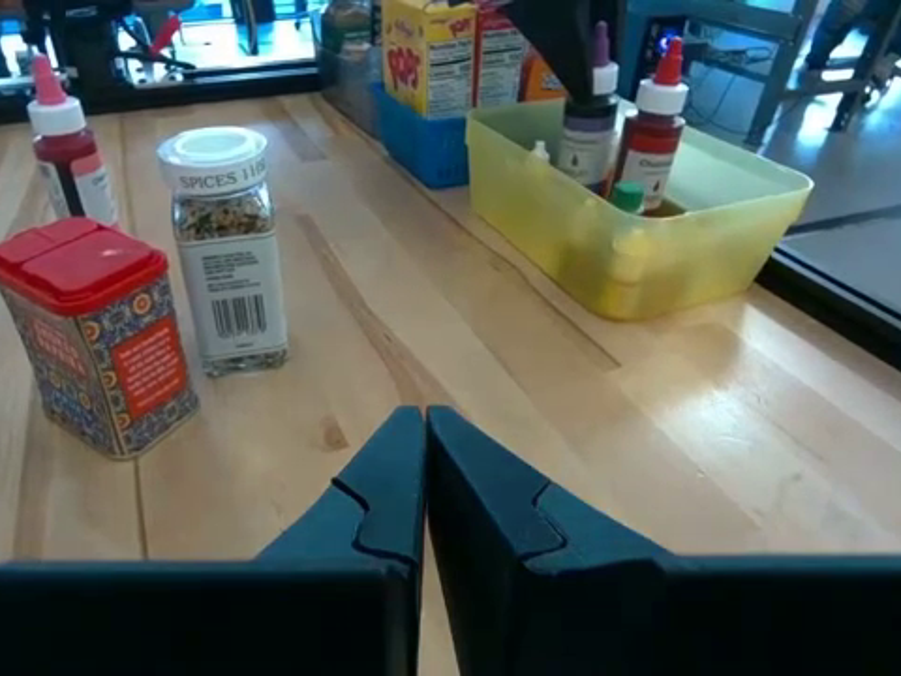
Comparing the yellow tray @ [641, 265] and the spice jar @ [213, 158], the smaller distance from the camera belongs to the spice jar.
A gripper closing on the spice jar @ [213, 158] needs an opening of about 4 cm.
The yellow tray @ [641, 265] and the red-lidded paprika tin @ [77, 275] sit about 26 cm from each other.
